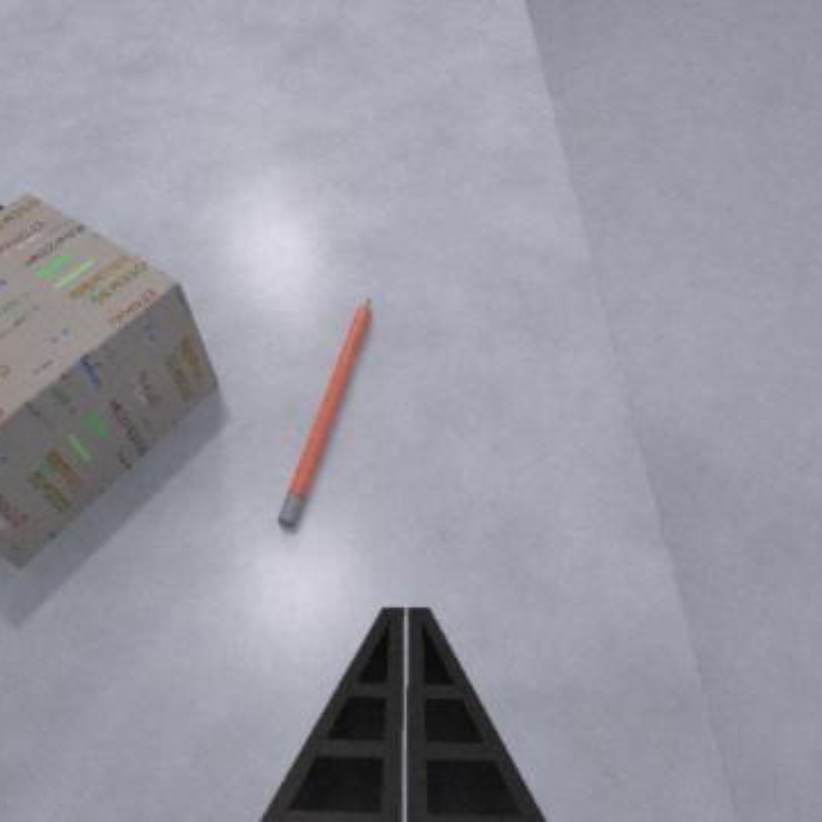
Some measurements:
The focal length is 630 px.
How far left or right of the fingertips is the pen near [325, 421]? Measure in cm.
4.2 centimetres left

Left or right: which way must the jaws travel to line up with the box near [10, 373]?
Left

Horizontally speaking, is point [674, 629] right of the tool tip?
Yes

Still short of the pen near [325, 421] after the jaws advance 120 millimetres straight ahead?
Yes

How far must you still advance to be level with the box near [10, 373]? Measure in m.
0.129 metres

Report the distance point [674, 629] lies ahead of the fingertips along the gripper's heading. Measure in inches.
4.5 inches

